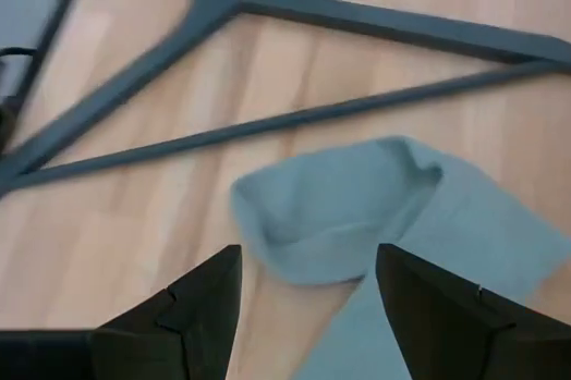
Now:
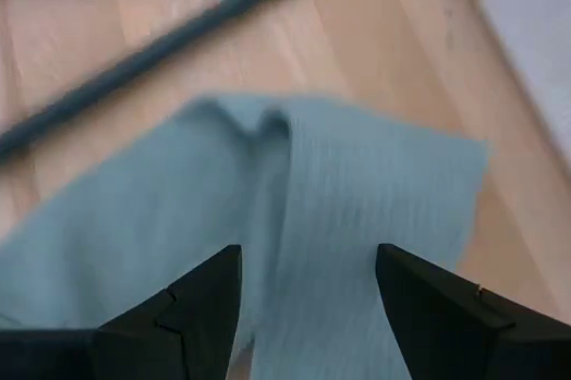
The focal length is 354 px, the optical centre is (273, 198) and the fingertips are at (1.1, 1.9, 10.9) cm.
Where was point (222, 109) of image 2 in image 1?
[408, 148]
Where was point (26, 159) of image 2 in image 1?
[294, 133]
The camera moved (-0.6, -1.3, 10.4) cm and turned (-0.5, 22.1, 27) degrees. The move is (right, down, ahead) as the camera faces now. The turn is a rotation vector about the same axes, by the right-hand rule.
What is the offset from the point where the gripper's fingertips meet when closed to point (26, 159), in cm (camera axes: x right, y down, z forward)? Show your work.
Same point in image 1: (294, 133)
Lens distortion: small
With the camera's turn undone = (294, 133) rotated by (0.5, -22.1, -27) degrees = (122, 156)
Shift in x = 122 - 26 = 96 px
Pixels from centre = 122 - 273 = -151 px
Depth = (focal length * move right - pixels from centre * move ahead) / shift = (354 * (-0.6) - (-151) * 10.4) / 96 = (-212.4 - (-1570.4)) / 96 = 1358 / 96 = 14.1 cm
Right of the camera = (x - centre x) * depth / focal length = (26 - 273) * 14.1 / 354 = -9.8 cm
Down from the camera = (y - centre y) * depth / focal length = (159 - 198) * 14.1 / 354 = -1.6 cm
Offset = (right, down, depth) - fingertips = (-9.8, -1.6, 14.1) - (1.1, 1.9, 10.9) = (-10.9, -3.5, 3.2) cm
Between the fingers? no
